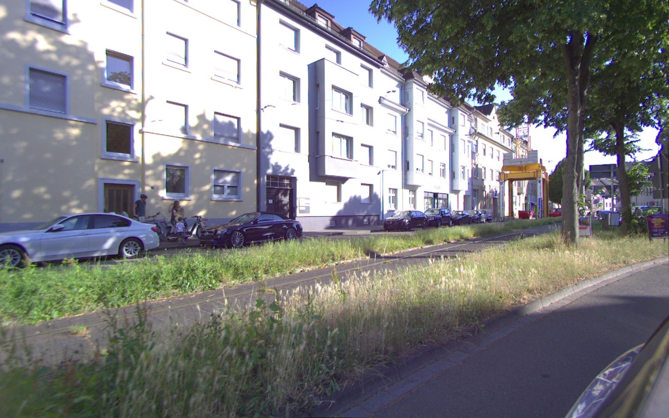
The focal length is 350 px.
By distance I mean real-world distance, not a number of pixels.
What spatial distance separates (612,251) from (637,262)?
0.56m

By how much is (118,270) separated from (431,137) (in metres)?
36.0

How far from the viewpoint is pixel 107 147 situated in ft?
56.5

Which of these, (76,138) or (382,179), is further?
(382,179)

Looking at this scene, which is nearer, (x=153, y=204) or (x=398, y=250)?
(x=398, y=250)

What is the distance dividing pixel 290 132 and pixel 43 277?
1770 cm

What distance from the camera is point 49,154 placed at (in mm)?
12938

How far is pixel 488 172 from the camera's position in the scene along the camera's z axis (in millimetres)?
52261

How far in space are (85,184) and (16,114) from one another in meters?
3.06

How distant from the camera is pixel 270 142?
20462 mm

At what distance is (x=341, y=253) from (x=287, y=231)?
19.5ft

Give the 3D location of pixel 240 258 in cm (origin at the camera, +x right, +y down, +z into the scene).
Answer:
(-189, 109, 734)

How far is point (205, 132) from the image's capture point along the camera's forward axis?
17.5 metres

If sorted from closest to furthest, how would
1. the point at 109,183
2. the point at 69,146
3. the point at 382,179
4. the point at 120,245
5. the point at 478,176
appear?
the point at 120,245 < the point at 69,146 < the point at 109,183 < the point at 382,179 < the point at 478,176

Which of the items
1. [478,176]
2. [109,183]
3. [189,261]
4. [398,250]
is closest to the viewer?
[189,261]

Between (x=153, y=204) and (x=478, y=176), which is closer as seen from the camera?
(x=153, y=204)

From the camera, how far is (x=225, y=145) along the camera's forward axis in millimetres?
18391

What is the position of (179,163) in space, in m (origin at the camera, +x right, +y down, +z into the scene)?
(-7.19, -1.90, 16.48)

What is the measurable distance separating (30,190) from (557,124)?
24.5 metres

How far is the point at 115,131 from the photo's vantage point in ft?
54.6

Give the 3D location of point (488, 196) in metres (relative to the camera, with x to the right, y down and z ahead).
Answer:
(23.96, -1.19, 52.33)

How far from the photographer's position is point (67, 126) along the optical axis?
13.2 meters

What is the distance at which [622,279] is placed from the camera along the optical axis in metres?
7.19
